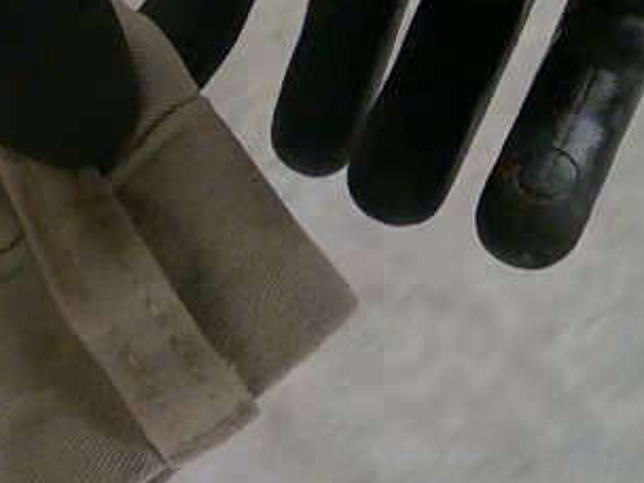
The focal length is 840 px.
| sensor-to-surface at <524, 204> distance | 4.7 in. |
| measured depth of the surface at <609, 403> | 21.2 in. |
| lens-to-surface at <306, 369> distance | 21.2 in. |
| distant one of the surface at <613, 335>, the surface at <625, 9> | The surface at <613, 335>. |
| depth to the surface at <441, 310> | 21.3 in. |
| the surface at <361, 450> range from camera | 21.1 in. |
